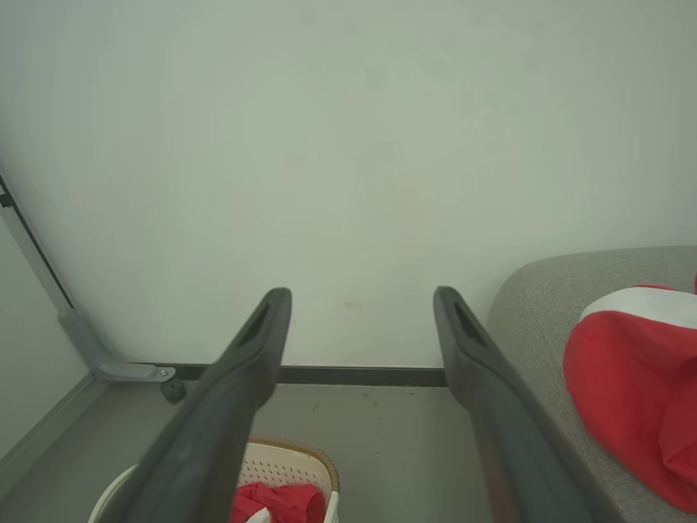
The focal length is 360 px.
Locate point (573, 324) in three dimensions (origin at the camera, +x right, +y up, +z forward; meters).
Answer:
(0.226, -0.062, 0.339)

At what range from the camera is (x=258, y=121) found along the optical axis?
0.556 metres

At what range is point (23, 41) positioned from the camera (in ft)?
1.900

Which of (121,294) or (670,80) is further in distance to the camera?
(121,294)

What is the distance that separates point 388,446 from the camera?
61.3cm

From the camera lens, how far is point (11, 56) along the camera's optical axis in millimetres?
595

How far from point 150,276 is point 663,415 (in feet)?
2.656

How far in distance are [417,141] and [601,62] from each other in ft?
0.786

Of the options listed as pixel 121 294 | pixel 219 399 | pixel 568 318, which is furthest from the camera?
pixel 121 294

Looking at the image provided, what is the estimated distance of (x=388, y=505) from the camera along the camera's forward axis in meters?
0.522

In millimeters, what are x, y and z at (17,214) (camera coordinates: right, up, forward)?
(-640, 90, 724)

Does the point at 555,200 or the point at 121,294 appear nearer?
the point at 555,200

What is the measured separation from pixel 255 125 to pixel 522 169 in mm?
392

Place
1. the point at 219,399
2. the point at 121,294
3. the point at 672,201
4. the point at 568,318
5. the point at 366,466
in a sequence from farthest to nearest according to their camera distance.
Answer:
1. the point at 121,294
2. the point at 366,466
3. the point at 672,201
4. the point at 568,318
5. the point at 219,399

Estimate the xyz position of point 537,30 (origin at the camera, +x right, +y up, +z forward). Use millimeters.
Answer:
(224, 276, 422)

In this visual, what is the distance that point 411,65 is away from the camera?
474mm

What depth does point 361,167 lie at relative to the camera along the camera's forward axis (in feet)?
1.803

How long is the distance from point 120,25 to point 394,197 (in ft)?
1.507

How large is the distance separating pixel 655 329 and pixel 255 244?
0.579m

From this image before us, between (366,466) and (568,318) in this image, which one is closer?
(568,318)

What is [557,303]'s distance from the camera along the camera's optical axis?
376 millimetres

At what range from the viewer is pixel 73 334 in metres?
0.798

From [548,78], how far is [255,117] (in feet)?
1.313
